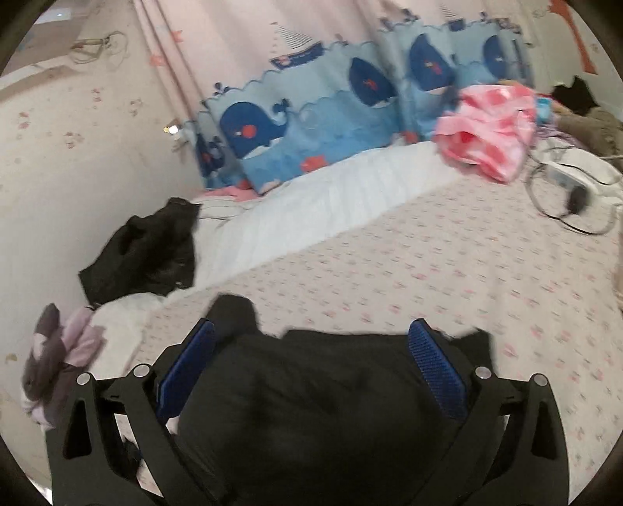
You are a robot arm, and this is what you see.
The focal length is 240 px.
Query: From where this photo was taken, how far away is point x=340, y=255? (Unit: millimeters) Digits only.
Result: 466
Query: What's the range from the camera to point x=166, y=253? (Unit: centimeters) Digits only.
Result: 69.2
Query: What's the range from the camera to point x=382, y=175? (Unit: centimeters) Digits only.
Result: 60.0
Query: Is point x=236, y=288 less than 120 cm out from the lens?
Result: yes
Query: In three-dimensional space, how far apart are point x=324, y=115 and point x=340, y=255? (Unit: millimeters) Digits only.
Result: 586
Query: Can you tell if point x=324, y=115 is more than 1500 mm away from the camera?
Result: no
